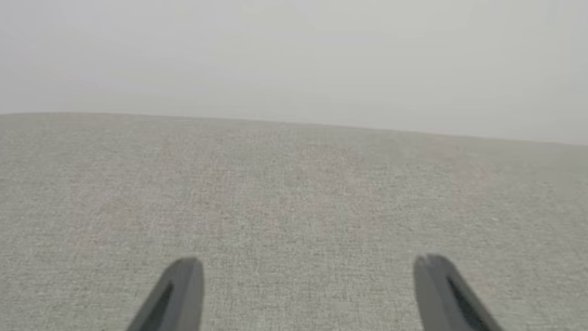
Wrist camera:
### Is it the surface at 128,235 or the surface at 263,133 that's closer to the camera?
surface at 128,235

### Is it the surface at 347,77 or the surface at 210,159 that's closer to the camera?
surface at 210,159

### Is it the surface at 498,4 or the surface at 122,146 that's closer to the camera?
surface at 122,146

